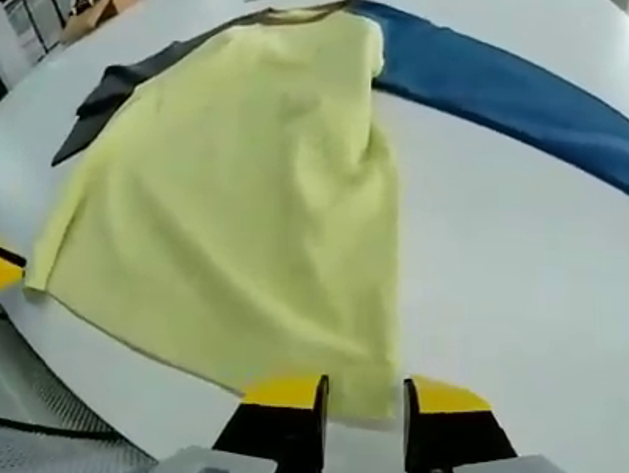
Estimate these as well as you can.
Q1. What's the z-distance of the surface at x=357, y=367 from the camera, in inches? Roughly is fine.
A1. 5 in from the camera.

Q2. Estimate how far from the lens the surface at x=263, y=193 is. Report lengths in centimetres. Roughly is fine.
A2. Around 18 cm.

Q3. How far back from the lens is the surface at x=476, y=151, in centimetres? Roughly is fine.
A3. It's roughly 17 cm from the lens.

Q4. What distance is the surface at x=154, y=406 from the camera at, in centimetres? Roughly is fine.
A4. Close to 14 cm.

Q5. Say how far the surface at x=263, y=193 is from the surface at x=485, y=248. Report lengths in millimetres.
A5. About 121 mm, straight-line.

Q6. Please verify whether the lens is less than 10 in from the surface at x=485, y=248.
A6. Yes

